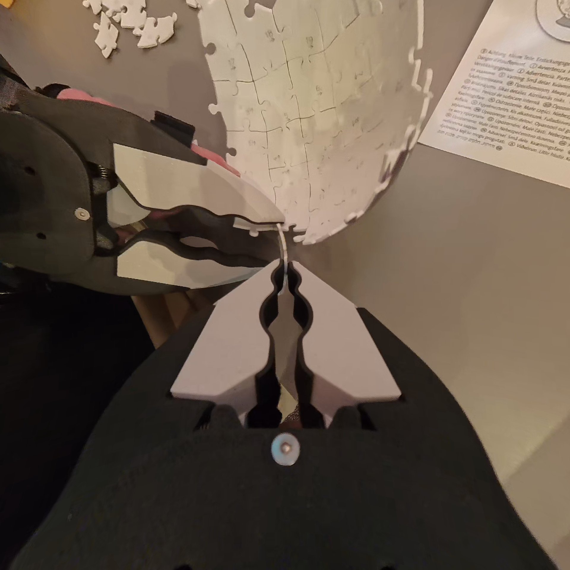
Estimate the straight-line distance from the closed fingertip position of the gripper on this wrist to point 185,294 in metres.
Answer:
0.139

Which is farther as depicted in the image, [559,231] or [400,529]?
[559,231]

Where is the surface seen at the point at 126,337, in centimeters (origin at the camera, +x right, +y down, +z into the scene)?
(-13.4, 4.4, 20.3)

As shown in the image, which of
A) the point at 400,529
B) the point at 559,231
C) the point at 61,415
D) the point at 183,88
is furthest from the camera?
the point at 183,88

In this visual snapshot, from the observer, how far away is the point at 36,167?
104mm

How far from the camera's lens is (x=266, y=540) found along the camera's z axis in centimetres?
3.9

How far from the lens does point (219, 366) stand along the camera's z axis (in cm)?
7.1

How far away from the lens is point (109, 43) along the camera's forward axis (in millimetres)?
231

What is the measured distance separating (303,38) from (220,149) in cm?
9.5

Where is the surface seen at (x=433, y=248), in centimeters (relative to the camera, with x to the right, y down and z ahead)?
(9.1, -2.2, 14.7)

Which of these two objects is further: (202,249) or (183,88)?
(183,88)

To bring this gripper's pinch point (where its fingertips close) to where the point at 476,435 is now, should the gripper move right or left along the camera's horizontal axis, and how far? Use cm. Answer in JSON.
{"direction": "right", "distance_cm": 4.4}

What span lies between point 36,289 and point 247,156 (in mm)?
175

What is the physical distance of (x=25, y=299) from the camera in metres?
0.161

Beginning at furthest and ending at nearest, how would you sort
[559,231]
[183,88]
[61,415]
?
[183,88] → [61,415] → [559,231]

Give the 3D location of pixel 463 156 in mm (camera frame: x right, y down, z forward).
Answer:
(105, -76, 141)

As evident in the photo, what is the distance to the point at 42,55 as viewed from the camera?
270 millimetres

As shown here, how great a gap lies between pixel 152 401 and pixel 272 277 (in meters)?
0.069

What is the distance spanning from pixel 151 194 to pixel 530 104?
0.208 m

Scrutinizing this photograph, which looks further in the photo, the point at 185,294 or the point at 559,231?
the point at 185,294

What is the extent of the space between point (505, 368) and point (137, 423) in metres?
0.180

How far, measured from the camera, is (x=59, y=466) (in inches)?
5.57

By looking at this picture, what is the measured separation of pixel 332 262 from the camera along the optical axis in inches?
6.63

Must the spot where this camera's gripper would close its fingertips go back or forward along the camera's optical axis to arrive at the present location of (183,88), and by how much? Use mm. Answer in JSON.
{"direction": "forward", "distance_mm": 55}

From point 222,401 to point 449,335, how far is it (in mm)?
143

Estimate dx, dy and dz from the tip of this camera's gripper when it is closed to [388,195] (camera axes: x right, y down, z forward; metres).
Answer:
(0.067, -0.043, 0.003)

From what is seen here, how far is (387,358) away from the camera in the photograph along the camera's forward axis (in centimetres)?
7.5
